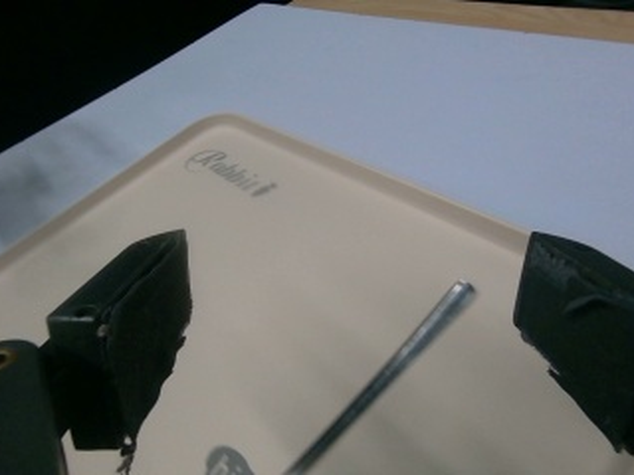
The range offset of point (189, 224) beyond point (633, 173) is 6.3 centimetres.
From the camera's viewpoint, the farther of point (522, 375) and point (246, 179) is point (246, 179).
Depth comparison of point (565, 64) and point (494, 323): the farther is point (565, 64).
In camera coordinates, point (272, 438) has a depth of 19.3 centimetres.
